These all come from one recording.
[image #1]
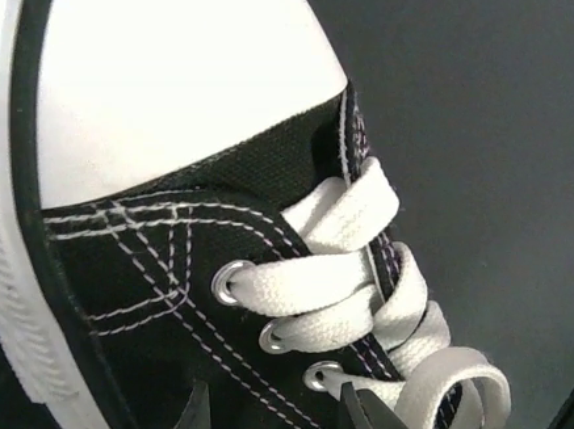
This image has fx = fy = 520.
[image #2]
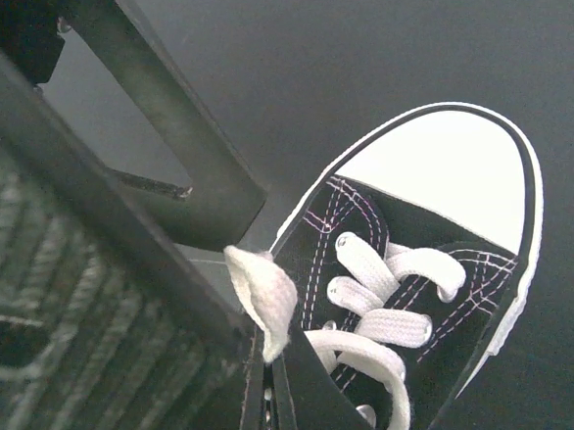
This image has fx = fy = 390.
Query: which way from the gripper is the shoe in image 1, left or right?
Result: left
